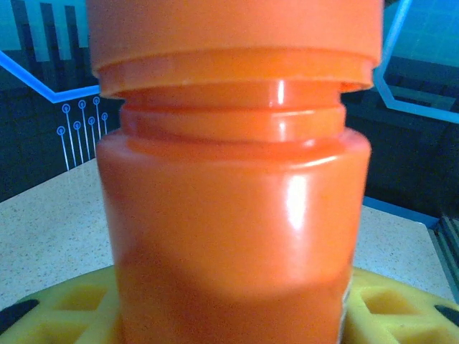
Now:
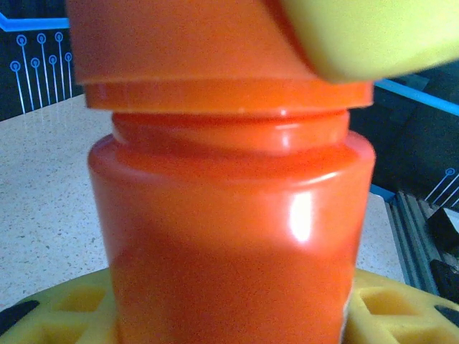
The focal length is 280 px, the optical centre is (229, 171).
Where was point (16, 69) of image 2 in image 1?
[61, 133]
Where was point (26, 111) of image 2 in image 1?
[70, 168]
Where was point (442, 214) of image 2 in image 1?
out of view
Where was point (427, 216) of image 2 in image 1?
out of view
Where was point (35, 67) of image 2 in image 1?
[77, 129]
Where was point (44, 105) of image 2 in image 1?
[84, 161]
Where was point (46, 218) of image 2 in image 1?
[88, 268]
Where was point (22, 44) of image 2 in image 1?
[66, 112]
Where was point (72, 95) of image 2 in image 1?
hidden
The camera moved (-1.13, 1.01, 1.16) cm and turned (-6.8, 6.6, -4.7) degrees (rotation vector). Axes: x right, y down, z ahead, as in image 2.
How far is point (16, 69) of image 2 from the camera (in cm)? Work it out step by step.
In image 1: (61, 133)
Lens distortion: small
Without the rotation = (61, 133) rotated by (6.8, -6.6, 4.7) degrees = (14, 77)
Disparity in y = 77 - 69 = 8 px, too small to triangulate
Depth by eye ≈ 45.9 cm
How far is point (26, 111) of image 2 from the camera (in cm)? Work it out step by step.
In image 1: (70, 168)
Lens distortion: small
Without the rotation = (70, 168) rotated by (6.8, -6.6, 4.7) degrees = (24, 117)
Disparity in y = 117 - 111 = 6 px, too small to triangulate
Depth by eye ≈ 50.7 cm
